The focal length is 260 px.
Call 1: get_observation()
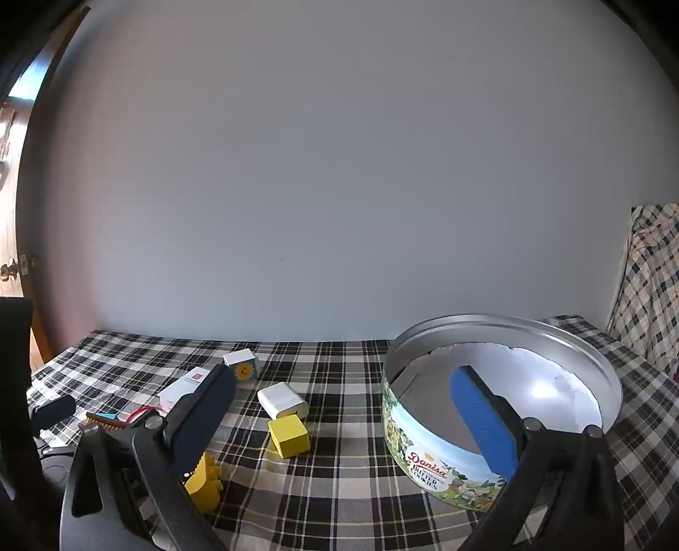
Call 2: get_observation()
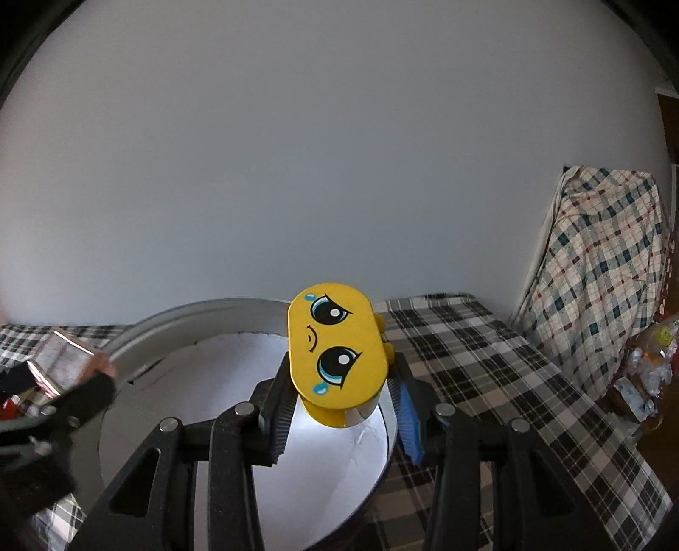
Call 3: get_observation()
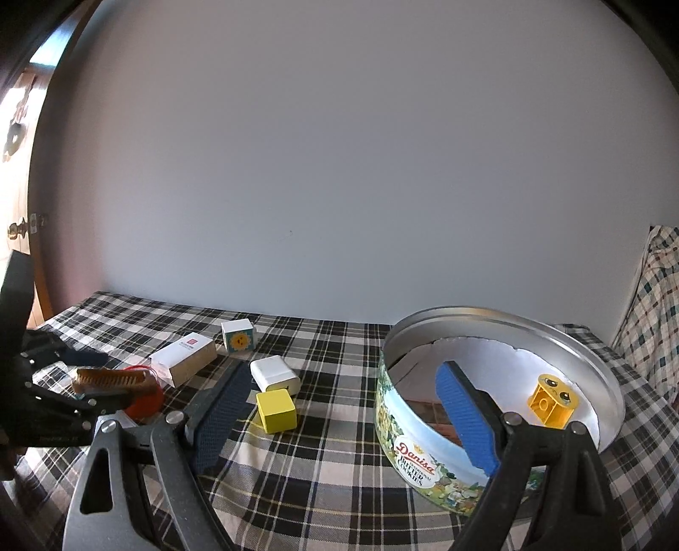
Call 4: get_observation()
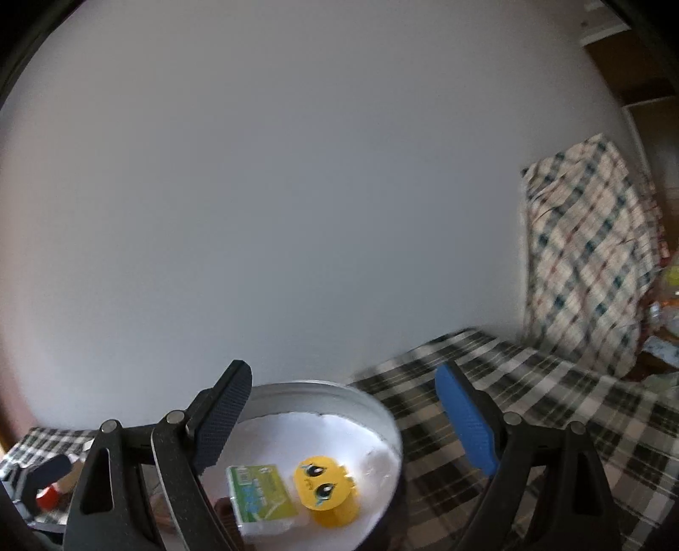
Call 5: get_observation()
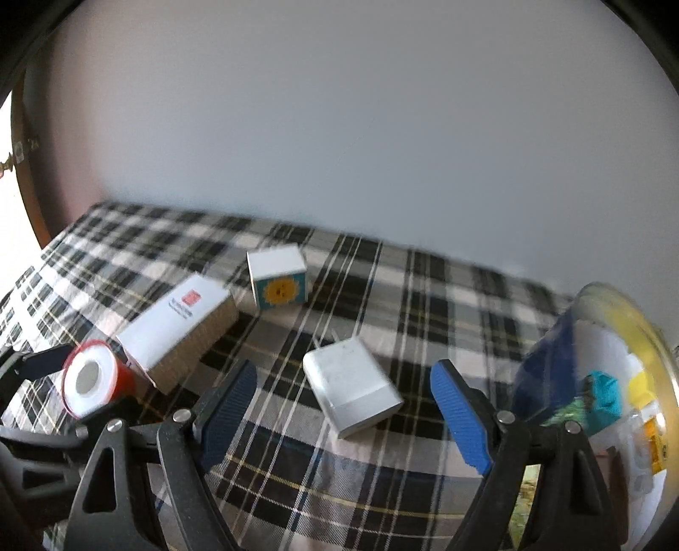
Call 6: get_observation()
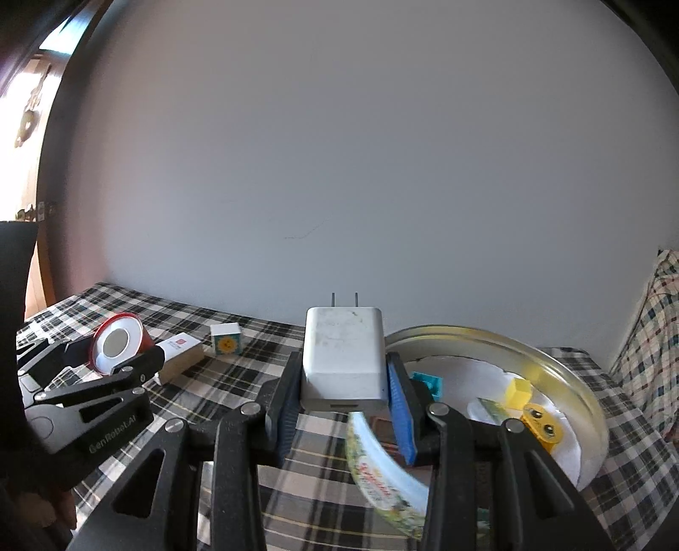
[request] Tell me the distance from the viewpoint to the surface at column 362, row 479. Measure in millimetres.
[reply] 152
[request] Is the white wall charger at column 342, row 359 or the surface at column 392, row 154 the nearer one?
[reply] white wall charger at column 342, row 359
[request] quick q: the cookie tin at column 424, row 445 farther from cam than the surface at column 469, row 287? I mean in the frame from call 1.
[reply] no
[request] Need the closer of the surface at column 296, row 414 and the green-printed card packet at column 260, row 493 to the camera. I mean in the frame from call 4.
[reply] green-printed card packet at column 260, row 493
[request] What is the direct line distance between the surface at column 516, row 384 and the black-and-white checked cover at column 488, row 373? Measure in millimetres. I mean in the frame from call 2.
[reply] 37
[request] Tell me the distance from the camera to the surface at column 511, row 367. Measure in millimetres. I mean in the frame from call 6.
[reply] 285
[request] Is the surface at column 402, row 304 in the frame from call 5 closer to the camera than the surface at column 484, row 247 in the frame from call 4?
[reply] yes
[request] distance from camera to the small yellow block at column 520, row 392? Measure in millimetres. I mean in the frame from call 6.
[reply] 227
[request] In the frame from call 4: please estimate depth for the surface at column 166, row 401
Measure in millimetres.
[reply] 324
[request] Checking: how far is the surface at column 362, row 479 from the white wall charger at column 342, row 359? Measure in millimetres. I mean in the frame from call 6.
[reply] 118
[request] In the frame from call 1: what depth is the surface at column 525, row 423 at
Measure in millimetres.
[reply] 60
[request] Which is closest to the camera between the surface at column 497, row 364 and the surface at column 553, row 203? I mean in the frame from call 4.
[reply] surface at column 497, row 364
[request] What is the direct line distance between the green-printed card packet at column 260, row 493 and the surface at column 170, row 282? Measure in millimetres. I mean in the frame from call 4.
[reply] 299
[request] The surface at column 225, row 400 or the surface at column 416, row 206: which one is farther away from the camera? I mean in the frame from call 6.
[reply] surface at column 416, row 206
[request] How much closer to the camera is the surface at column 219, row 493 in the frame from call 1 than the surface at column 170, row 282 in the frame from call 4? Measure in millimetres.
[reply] 174
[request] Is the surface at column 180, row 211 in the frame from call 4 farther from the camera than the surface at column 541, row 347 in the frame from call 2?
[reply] no
